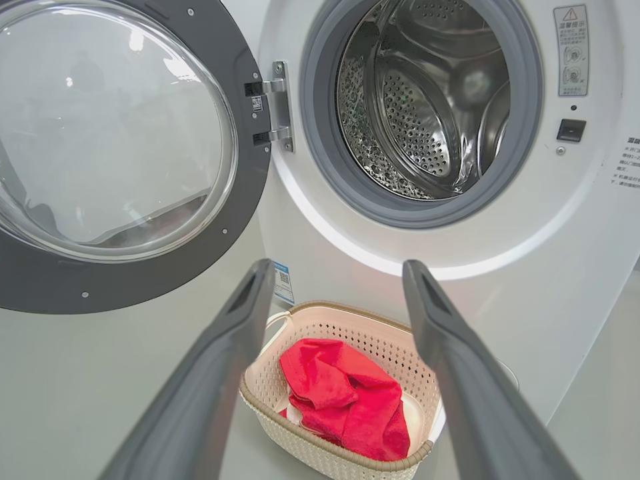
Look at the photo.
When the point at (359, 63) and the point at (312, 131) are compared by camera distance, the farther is the point at (359, 63).
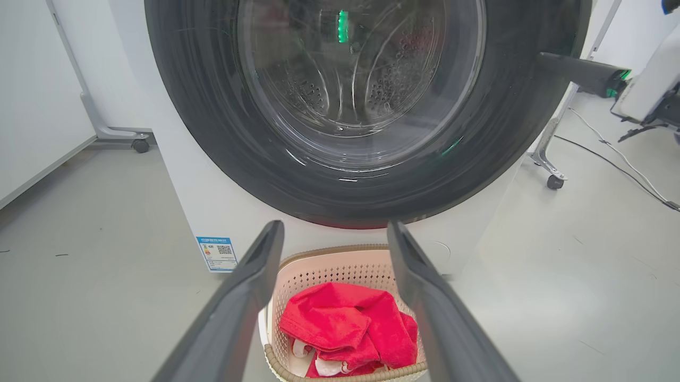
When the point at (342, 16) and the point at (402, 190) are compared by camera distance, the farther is the point at (402, 190).
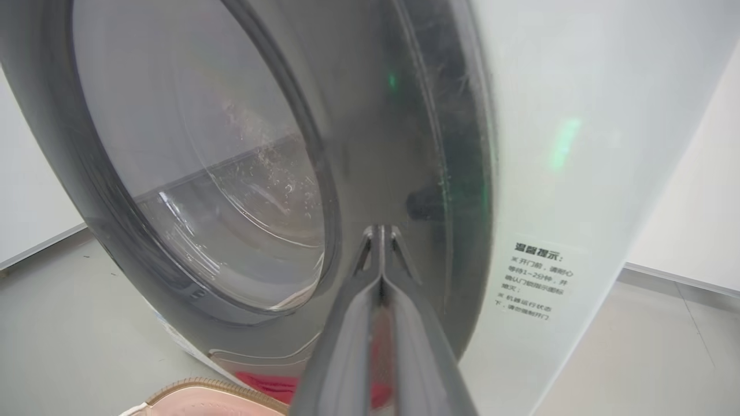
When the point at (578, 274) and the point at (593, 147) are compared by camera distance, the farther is the point at (578, 274).
